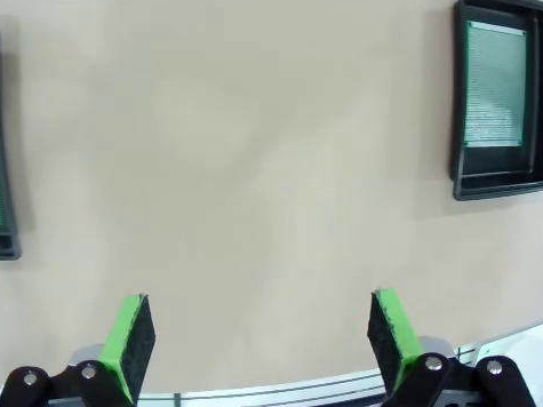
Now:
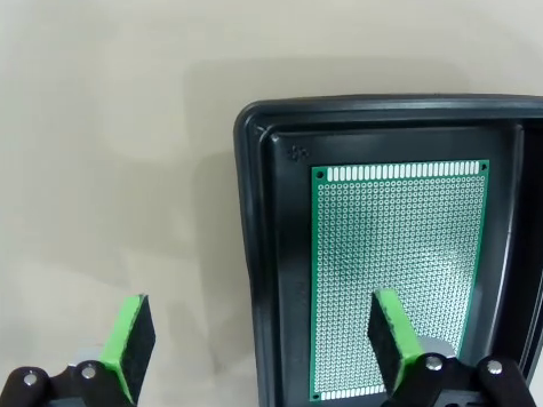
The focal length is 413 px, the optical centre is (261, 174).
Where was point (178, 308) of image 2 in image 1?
[410, 81]
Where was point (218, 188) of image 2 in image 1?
[432, 23]
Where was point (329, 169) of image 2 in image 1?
[471, 22]
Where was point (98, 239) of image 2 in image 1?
[378, 41]
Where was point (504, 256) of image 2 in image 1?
[535, 77]
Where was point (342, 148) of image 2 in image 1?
[475, 14]
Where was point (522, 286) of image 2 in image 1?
out of view
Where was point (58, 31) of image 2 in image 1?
out of view
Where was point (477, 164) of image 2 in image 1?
[521, 31]
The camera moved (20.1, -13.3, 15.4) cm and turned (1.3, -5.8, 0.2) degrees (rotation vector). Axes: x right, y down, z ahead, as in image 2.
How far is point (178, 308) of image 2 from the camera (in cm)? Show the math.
In image 1: (410, 81)
Lens distortion: too large to triangulate
Depth by eye ≈ 17.4 cm
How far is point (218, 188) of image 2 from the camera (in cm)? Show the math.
In image 1: (432, 23)
Lens distortion: too large to triangulate
Depth by eye ≈ 16.2 cm
